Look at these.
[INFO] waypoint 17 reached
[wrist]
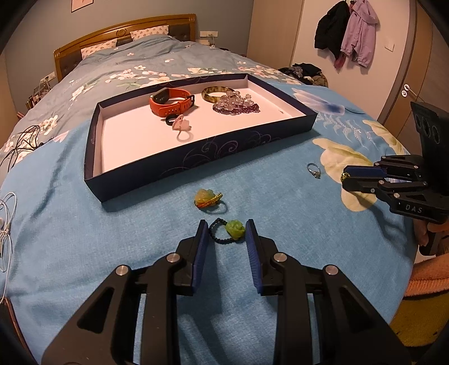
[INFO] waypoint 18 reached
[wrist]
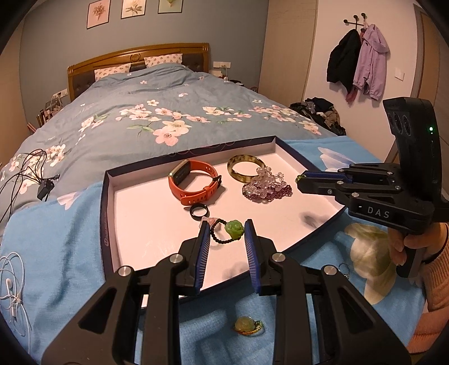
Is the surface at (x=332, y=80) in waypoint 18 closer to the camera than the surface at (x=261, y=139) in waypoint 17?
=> Nope.
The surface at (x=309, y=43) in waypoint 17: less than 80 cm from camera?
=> Nope.
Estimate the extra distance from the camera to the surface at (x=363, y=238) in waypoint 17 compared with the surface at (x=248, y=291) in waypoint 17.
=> 2.8 cm.
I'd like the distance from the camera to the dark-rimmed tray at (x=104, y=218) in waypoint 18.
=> 14.8 cm.
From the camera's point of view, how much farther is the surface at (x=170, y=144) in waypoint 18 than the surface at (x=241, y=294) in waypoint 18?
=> 29.4 cm.
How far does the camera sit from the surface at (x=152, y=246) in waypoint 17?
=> 11.4 cm.
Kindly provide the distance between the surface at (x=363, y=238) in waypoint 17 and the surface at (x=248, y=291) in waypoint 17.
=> 13.0 cm.
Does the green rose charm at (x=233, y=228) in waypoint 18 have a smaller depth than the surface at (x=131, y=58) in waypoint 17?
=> Yep.
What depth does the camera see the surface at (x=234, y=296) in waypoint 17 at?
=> 9.8 cm.
